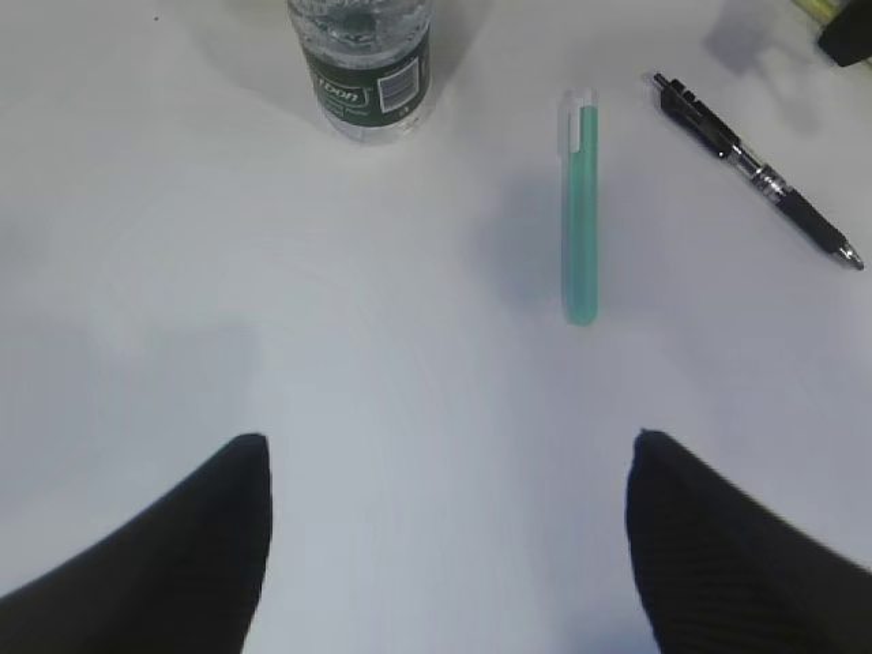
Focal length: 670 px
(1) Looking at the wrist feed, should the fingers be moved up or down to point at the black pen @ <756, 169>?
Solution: up
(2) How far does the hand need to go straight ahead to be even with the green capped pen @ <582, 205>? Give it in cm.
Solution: 24.4 cm
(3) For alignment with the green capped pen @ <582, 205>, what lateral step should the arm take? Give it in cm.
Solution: right by 7.2 cm
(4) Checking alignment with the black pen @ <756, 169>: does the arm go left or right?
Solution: right
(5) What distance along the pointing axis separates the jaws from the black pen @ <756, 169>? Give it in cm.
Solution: 25.9 cm
